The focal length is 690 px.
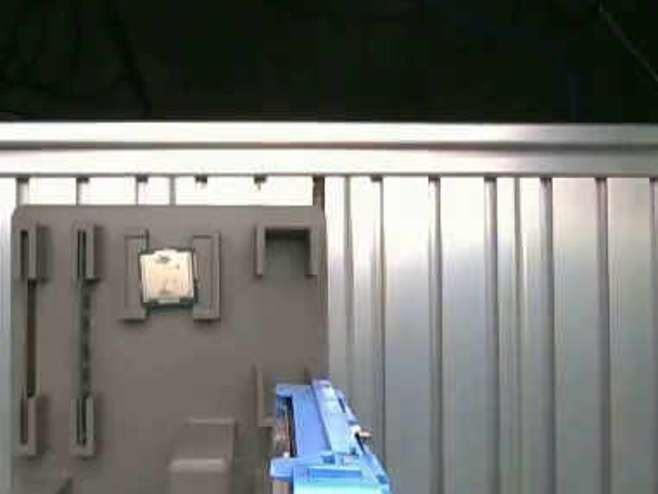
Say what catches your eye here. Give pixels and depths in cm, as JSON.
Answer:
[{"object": "small square chip", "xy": [166, 280], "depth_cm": 43.5}, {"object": "grey holder plate", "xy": [171, 384], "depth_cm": 44.4}, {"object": "slatted metal table", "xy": [601, 367], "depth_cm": 48.7}]

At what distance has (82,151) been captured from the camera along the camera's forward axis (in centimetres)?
45.6

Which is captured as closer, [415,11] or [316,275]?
[316,275]

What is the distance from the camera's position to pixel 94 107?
4.229 ft

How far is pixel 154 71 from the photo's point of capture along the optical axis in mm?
1304

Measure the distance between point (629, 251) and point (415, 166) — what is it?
0.539 ft

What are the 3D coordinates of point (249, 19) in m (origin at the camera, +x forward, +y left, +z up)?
(1.327, 0.155, 0.439)

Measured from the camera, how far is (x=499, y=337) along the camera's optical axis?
48.0 centimetres

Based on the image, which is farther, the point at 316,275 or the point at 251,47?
the point at 251,47

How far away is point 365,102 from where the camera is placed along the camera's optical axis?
1345mm

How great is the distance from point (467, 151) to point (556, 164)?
0.065 metres

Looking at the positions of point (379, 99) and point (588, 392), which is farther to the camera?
point (379, 99)

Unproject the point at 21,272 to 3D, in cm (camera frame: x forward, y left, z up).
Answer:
(41.7, 19.3, -1.6)

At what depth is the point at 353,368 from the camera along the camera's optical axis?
0.466 meters

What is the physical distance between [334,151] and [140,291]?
0.529 ft

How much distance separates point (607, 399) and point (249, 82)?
3.283 feet

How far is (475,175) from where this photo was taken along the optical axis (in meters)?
0.484

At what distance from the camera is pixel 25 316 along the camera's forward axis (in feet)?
1.387
